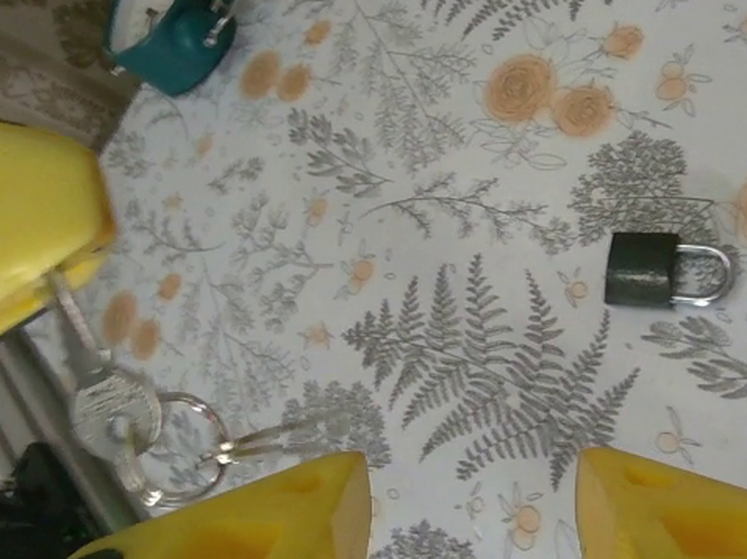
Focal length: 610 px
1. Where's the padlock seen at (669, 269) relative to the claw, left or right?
right
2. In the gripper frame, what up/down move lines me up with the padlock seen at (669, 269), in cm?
down 3.9cm
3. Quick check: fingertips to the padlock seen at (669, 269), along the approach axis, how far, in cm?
14.8cm
